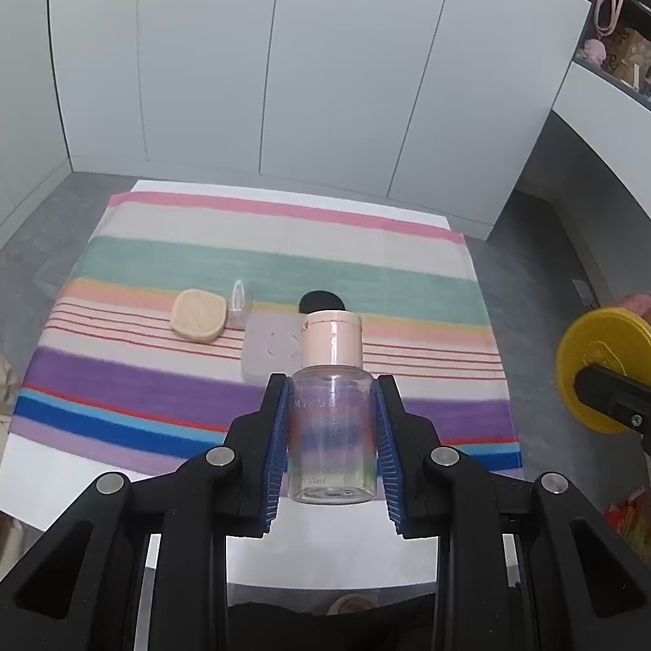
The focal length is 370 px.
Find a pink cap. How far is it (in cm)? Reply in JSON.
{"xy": [332, 333], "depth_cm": 11.6}
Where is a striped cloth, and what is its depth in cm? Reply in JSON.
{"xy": [115, 390], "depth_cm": 32.5}
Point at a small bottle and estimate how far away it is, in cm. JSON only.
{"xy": [332, 444], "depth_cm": 10.1}
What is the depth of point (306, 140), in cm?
115.9
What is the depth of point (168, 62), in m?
0.96
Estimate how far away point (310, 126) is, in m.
1.12
